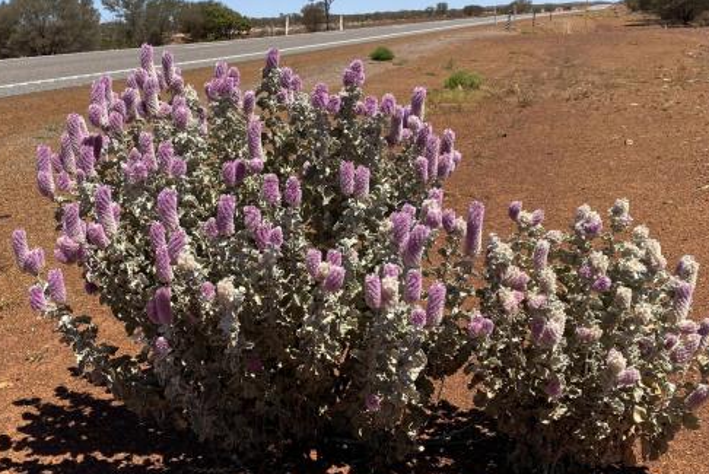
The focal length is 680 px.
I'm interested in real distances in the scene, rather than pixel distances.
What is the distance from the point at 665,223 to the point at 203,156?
150 inches

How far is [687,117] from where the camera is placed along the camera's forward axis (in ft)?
28.9

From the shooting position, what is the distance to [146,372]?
2.70 metres

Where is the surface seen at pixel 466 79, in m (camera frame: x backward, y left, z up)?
(-13.32, -2.14, 3.05)

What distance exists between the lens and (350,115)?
2870mm

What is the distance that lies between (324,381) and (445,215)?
2.43ft

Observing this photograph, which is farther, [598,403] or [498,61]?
[498,61]

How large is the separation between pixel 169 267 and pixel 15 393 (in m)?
1.76

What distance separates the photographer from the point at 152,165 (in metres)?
2.35

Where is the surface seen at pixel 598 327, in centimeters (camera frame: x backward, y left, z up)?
(-243, -83, -31)

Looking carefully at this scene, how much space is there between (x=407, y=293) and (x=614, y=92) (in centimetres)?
1077

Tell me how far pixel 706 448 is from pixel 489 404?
0.97m

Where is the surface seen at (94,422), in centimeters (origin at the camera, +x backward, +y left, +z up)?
(-304, 119, -84)

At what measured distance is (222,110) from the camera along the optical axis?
2.80 m

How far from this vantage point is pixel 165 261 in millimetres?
1968

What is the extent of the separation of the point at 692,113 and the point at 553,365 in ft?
26.1

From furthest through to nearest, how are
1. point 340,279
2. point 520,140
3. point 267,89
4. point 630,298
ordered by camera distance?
point 520,140
point 267,89
point 630,298
point 340,279

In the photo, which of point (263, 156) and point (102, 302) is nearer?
point (102, 302)

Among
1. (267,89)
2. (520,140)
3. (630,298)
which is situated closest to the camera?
(630,298)

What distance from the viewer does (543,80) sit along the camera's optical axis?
13977 millimetres

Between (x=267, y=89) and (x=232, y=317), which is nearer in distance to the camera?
(x=232, y=317)

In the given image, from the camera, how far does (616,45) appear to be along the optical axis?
2296 cm

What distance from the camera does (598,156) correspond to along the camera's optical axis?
23.9 feet
